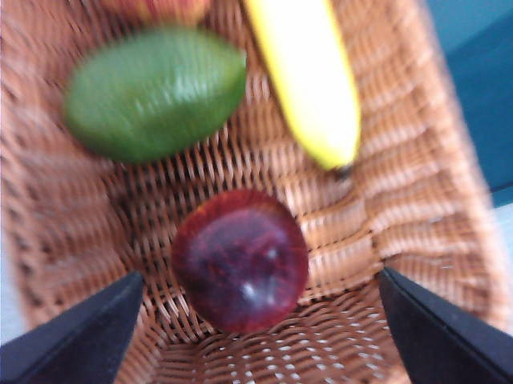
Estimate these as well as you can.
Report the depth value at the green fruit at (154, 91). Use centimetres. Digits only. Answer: 15.6
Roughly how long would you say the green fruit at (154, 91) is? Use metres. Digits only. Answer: 0.088
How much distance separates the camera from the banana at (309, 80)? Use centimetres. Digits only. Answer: 18.0
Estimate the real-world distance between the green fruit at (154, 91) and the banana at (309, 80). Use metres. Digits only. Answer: 0.074
